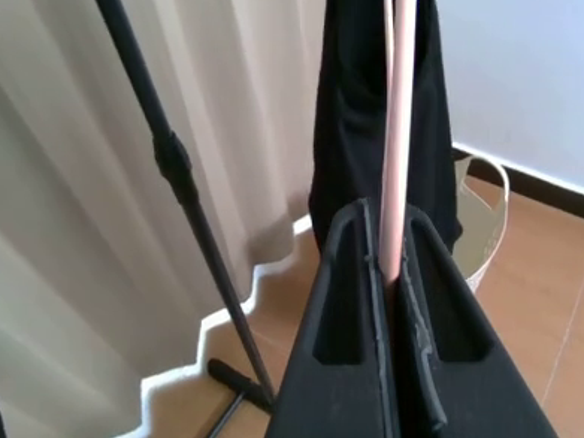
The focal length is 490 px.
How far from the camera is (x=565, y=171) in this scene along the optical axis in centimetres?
138.7

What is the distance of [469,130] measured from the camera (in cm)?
150.3

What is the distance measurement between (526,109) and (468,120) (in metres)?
0.185

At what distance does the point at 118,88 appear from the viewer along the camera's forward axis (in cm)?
81.1

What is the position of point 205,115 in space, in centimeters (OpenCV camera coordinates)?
(-16.6, -20.2, 99.1)

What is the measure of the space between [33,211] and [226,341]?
68.2cm

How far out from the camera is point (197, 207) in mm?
627

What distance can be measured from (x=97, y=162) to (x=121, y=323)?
37.6 centimetres

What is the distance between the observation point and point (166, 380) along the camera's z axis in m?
1.260

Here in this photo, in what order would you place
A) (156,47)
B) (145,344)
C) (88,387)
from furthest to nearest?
(145,344), (88,387), (156,47)

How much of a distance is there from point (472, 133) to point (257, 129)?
30.51 inches

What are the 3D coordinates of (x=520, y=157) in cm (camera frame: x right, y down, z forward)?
(70.6, -19.1, 145.1)

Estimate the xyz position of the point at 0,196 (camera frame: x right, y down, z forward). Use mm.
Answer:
(-412, -31, 742)

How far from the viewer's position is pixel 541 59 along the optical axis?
4.001ft

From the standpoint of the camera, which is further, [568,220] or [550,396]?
[568,220]

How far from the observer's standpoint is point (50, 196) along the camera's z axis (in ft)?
2.527

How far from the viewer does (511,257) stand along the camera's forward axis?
137.2 cm

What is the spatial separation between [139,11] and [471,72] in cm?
96.3

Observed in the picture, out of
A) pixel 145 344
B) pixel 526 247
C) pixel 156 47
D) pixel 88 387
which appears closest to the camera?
pixel 156 47

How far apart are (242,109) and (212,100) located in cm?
7.1

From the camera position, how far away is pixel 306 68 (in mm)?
1178

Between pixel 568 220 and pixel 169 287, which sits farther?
pixel 568 220
